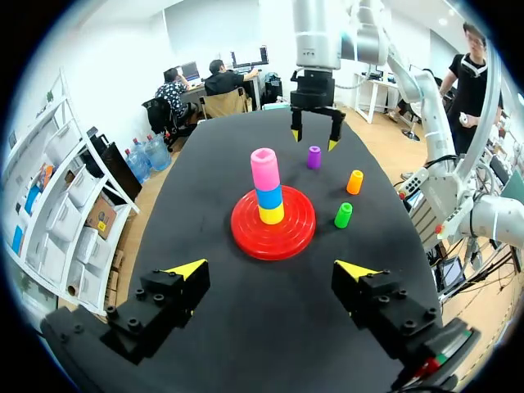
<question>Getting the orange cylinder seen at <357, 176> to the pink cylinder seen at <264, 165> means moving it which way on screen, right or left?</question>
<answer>Left</answer>
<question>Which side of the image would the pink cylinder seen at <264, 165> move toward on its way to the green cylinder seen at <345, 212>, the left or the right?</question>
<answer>Right</answer>
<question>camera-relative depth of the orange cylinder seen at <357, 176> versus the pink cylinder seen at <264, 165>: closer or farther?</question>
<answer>Farther</answer>
